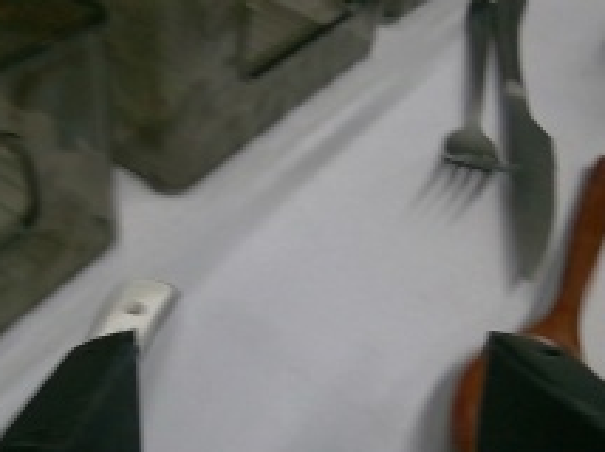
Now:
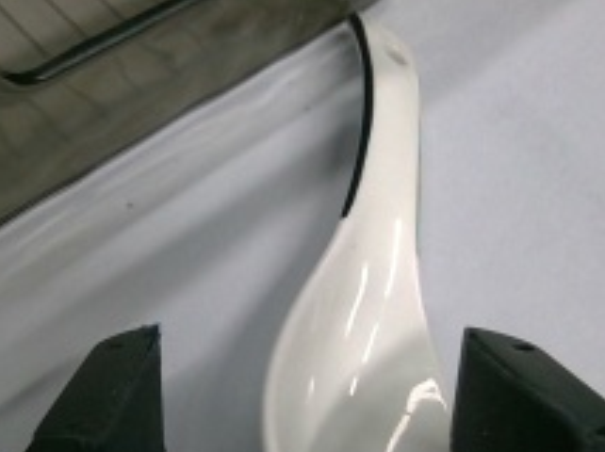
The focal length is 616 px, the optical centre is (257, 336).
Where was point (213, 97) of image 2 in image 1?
out of view
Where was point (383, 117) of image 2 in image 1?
hidden
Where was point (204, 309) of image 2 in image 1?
out of view
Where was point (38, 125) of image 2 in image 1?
out of view
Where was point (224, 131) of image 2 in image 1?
out of view
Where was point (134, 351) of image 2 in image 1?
on the gripper
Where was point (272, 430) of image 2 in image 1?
out of view
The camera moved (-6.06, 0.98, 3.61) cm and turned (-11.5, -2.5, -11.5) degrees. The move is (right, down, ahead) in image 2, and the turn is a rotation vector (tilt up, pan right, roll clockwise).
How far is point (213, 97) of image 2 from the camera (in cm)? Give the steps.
Match in image 1: out of view, so can't triangulate
Estimated depth: about 14.0 cm
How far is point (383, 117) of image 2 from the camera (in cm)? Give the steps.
Match in image 1: hidden, so can't triangulate
Estimated depth: about 13.1 cm
